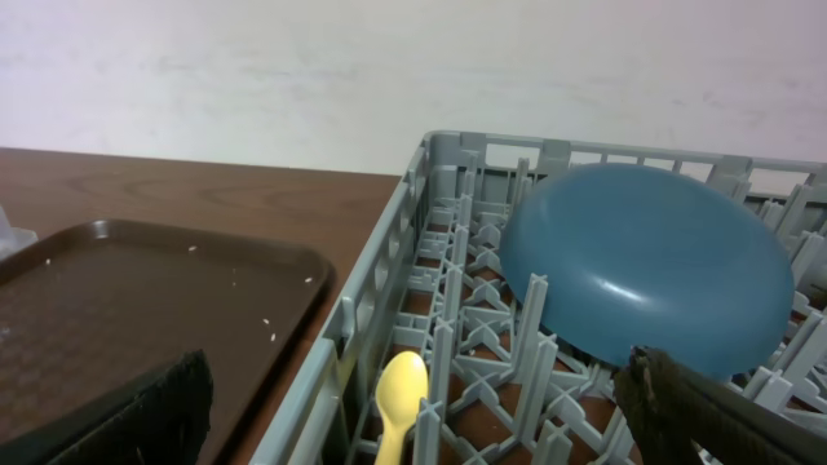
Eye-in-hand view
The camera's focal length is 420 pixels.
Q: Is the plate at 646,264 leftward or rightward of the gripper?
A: I'd say right.
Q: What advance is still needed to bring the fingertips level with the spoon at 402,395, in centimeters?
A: Something like 11.7 centimeters.
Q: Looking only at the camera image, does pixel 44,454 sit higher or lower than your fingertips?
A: In the camera image, pixel 44,454 appears lower than the fingertips.
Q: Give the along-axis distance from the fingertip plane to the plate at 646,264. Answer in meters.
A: 0.155 meters more.
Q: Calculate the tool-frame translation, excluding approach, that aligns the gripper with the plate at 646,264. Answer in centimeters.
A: Go 14.6 centimeters right and 5.5 centimeters down.
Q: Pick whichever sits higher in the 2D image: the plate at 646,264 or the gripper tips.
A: The plate at 646,264 is higher in the 2D image.
